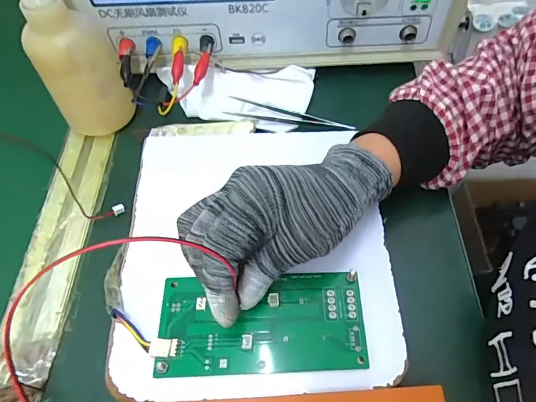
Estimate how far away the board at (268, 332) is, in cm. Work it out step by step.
Edge pixels: (157, 333), (365, 325)
True size across the view ≈ 13.8 cm
Apparent size = √((365 − 157)² + (333 − 325)²) = 208 px
Focal length ≈ 400 px
Depth = focal length × true size ÷ apparent size = 400 × 13.8 ÷ 208 = 26.5 cm
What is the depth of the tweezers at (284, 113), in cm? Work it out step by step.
Edge pixels: (229, 98), (355, 129)
True size across the view ≈ 12.0 cm
Apparent size = √((355 − 229)² + (129 − 98)²) = 130 px
Depth = focal length × true size ÷ apparent size = 400 × 12.0 ÷ 130 = 36.9 cm
